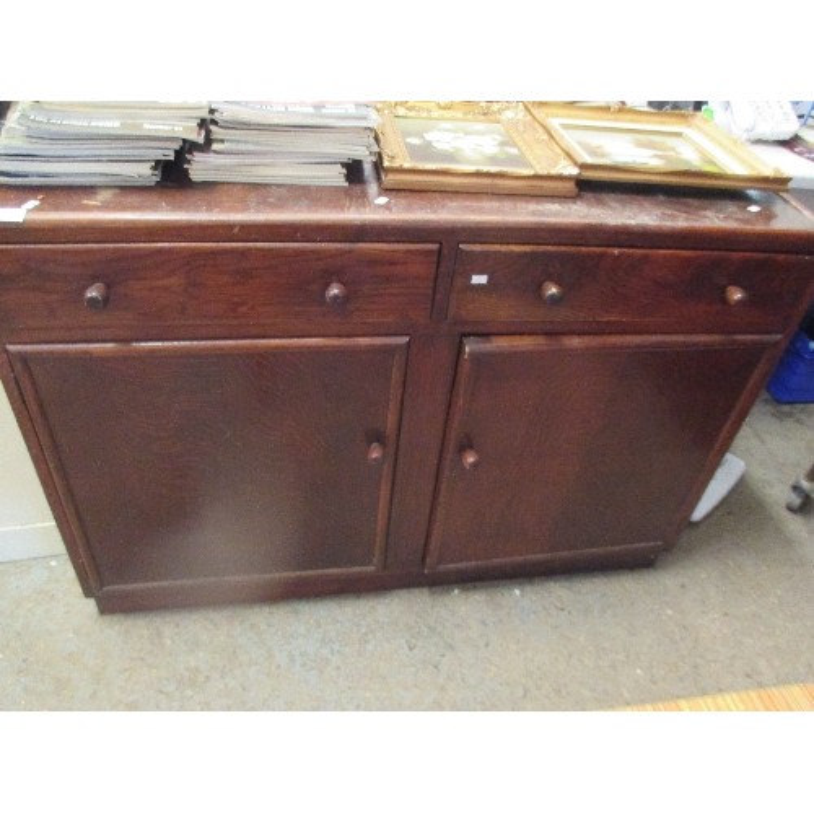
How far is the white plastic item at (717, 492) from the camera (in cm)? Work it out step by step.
Opposite edges: (736, 455), (695, 523)
Actual size ≈ 18.4 cm
Size in pixels = √((736 − 695)² + (523 − 455)²) = 79 px
Focal length ≈ 640 px
Depth = focal length × actual size ÷ size in pixels = 640 × 18.4 ÷ 79 = 149.1 cm
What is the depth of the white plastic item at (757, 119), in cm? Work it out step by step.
Opposite edges: (702, 113), (796, 113)
Actual size ≈ 19.1 cm
Size in pixels = 796 − 702 = 94 px
Depth = focal length × actual size ÷ size in pixels = 640 × 19.1 ÷ 94 = 130.0 cm
